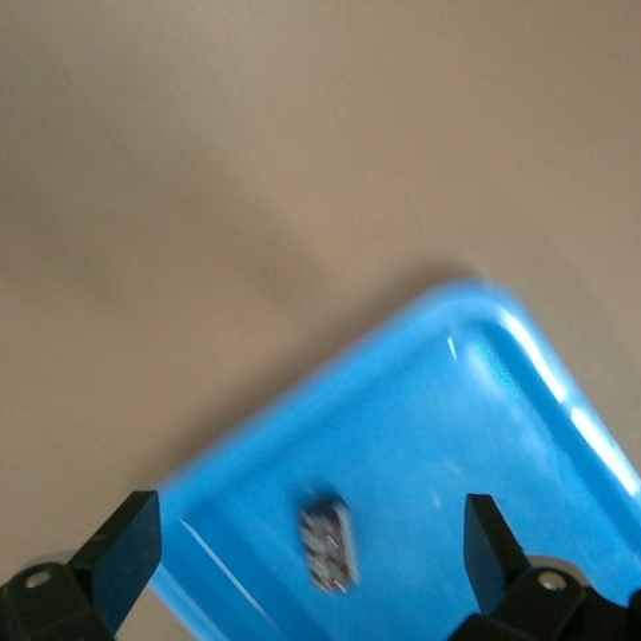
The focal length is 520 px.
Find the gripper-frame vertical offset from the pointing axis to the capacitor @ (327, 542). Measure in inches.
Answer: down: 3.2 in
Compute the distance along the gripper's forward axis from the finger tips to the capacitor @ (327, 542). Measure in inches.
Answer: 5.6 in
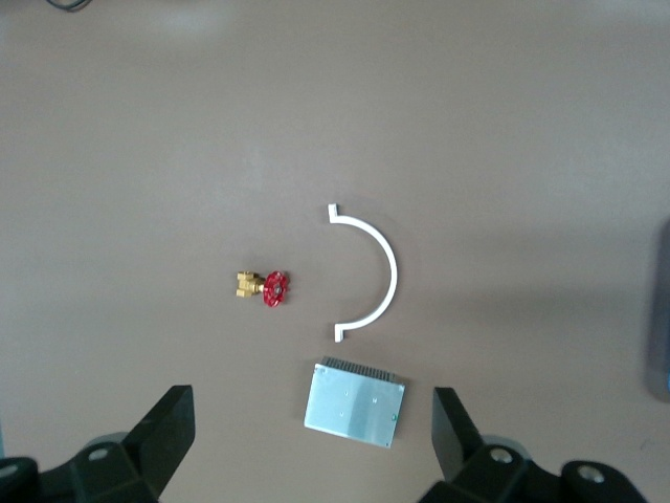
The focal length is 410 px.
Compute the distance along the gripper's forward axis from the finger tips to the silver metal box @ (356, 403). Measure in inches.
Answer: 15.7 in
